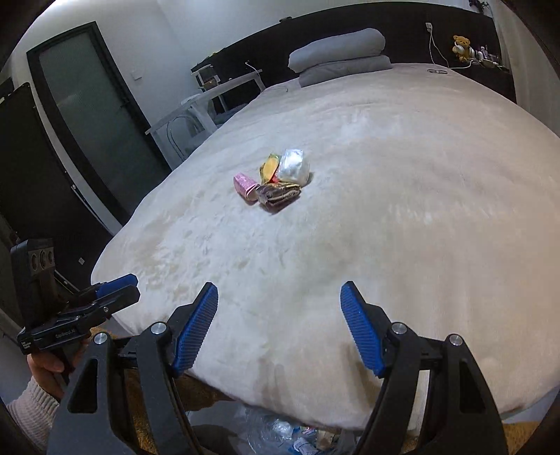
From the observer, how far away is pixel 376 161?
298mm

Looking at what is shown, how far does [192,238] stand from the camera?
1.205ft

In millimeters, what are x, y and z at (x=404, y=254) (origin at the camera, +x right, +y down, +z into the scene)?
(132, 23, 195)

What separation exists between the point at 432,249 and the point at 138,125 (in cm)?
187.3

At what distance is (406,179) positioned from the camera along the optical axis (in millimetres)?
258

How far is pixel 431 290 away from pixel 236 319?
0.210 m

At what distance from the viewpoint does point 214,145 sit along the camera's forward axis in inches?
29.46

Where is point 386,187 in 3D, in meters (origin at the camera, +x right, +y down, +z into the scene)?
(0.148, -0.062, 0.262)

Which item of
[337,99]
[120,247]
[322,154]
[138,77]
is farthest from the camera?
[138,77]

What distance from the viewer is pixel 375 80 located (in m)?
0.745

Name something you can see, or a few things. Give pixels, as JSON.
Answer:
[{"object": "dark door", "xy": [91, 115]}]

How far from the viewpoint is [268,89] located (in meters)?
1.493

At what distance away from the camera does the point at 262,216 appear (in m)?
0.318

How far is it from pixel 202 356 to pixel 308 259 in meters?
0.173

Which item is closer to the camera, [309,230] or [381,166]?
[309,230]

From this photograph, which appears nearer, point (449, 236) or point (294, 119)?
point (449, 236)

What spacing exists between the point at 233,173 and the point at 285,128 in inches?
9.16

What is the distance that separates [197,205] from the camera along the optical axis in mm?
439
